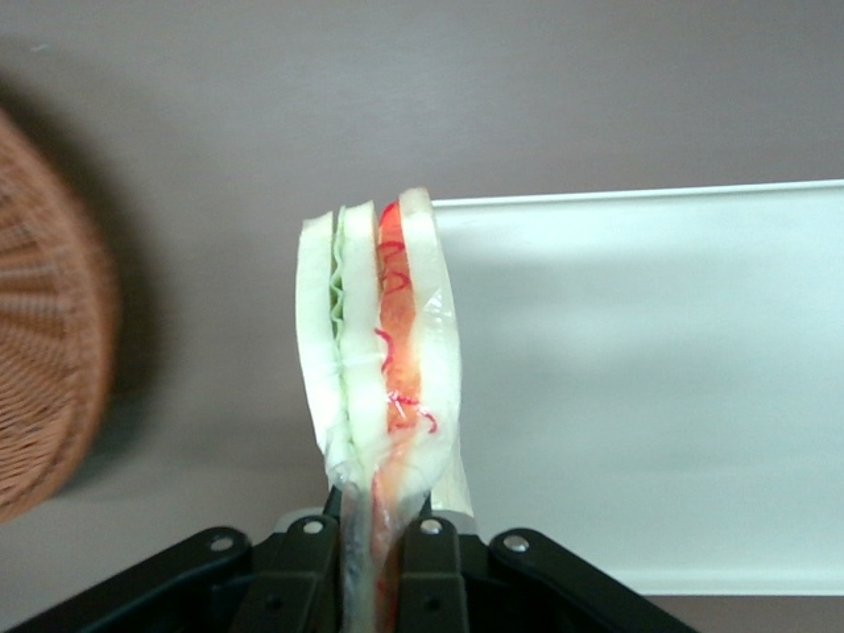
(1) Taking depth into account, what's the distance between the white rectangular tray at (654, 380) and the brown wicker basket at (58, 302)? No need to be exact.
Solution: Close to 0.37 m.
